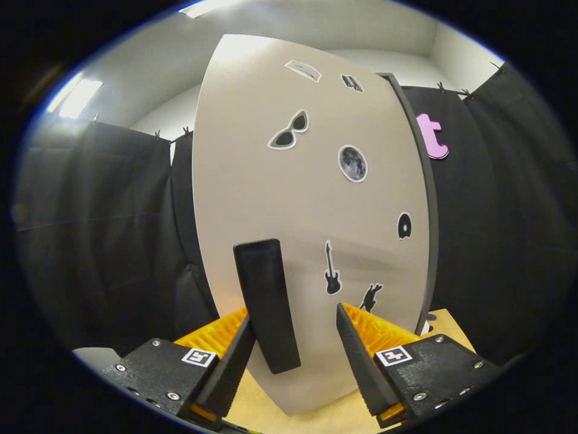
Q: Need depth of the spot at pixel (211, 316) from the camera. (Unit: centimetres) Return JSON.
A: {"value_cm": 97.2}
Q: What's the z-distance of the spot at pixel (183, 184) from the camera? (Unit: centimetres) Return JSON.
A: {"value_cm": 99.1}
Q: Could you estimate how far the spot at pixel (434, 100) is from the camera? (Unit: centimetres) Return JSON.
A: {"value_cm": 64.9}
Q: depth check: the spot at pixel (168, 175) vs the spot at pixel (159, 300), which is farther
Return JSON.
A: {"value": "spot at pixel (168, 175)"}
Q: What's the range from the camera to the spot at pixel (439, 190)? (Unit: centimetres) Return JSON.
A: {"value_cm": 68.7}
Q: depth from camera for the spot at pixel (141, 186)
(Unit: centimetres) Return JSON.
A: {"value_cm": 85.9}
